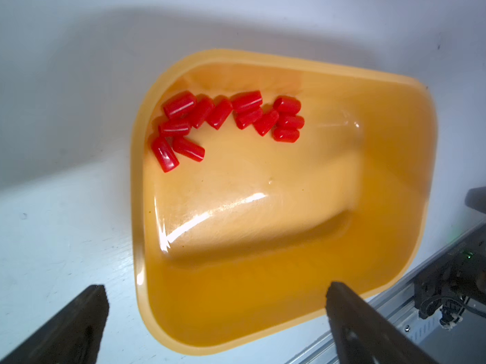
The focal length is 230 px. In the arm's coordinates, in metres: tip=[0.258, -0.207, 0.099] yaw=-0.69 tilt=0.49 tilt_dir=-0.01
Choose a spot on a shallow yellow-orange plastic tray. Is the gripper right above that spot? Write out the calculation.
Shallow yellow-orange plastic tray: pixel (275, 219)
Going straight down, the gripper lands at: (172, 213)
Gap right in the picture ~ 0.097 m
Gap up in the picture ~ -0.020 m
Picture right, in the arm's axes = (cos(yaw), sin(yaw)) = (cos(-0.69), sin(-0.69)) = (0.771, -0.637)
Picture up, in the arm's axes = (-sin(yaw), cos(yaw)) = (0.637, 0.771)
Move = gap right * picture right + gap up * picture up = 0.097 * (0.771, -0.637) + (-0.020) * (0.637, 0.771) = (0.062, -0.077) m
Goal = tip + move = (0.258, -0.207) + (0.062, -0.077) = (0.320, -0.284) m
Length of the move = sqrt(0.062**2 + (-0.077)**2) = 0.099 m
Lined up (within 0.02 m)? 0.099 >= 0.02, so no
